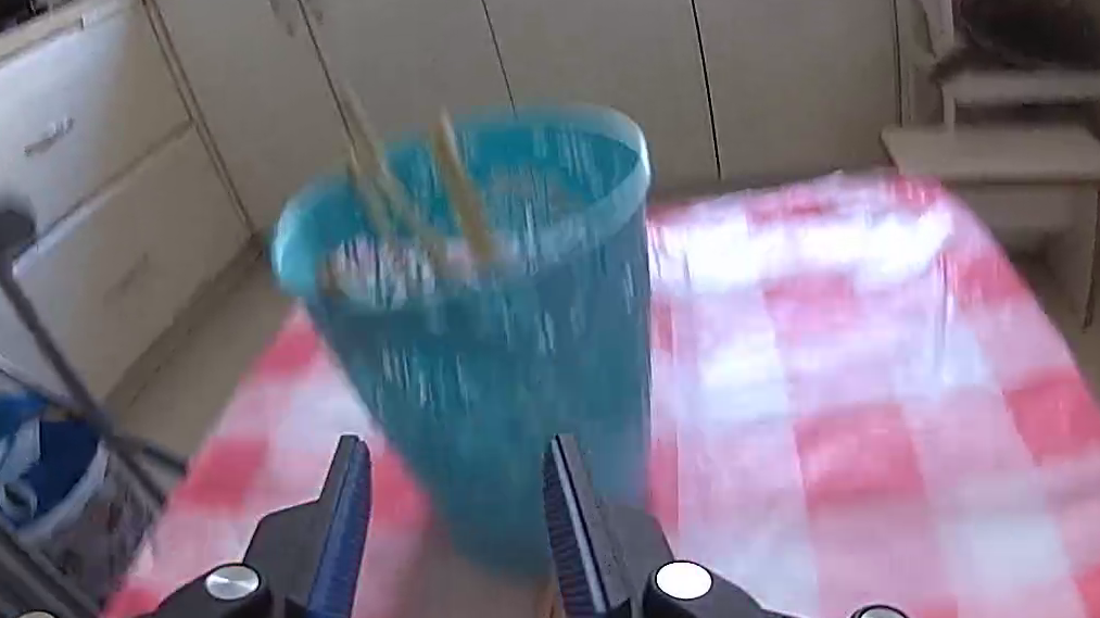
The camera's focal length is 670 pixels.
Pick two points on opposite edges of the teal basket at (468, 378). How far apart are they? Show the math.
True size ~ 10.8 cm
Edges: (373, 415), (645, 230)
Size in pixels = sqrt((645 - 373)**2 + (415 - 230)**2) = 329 px
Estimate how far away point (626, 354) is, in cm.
22.1
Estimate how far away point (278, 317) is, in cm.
142.3
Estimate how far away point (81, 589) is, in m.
0.703
